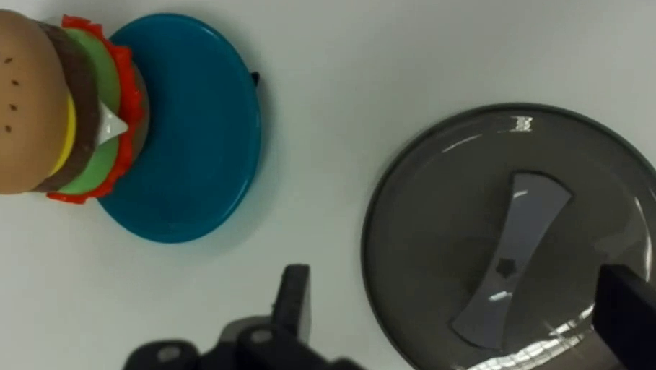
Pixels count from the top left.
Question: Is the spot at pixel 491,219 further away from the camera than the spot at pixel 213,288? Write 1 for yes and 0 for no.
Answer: 0

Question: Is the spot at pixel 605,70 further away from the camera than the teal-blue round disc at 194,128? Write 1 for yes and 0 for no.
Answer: 0

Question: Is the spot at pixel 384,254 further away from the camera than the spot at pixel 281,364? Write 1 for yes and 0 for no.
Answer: 1

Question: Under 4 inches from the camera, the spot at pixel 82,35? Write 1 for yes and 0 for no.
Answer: 0

